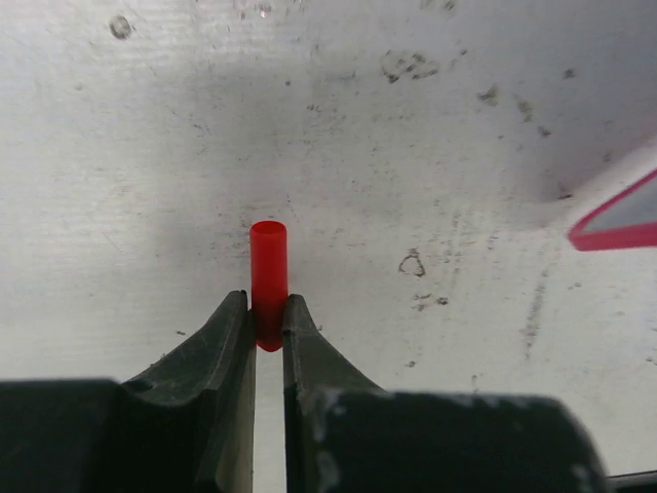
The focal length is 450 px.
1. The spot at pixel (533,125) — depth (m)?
Roughly 0.185 m.
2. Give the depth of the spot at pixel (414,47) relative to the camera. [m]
Roughly 0.164 m.
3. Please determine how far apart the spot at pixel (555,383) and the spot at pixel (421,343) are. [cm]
Roughly 8.3 cm.
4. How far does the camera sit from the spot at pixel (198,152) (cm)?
Roughly 15.9 cm.
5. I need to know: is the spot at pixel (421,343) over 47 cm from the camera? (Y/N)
N.
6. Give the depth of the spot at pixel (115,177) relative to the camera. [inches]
Roughly 6.1 in.
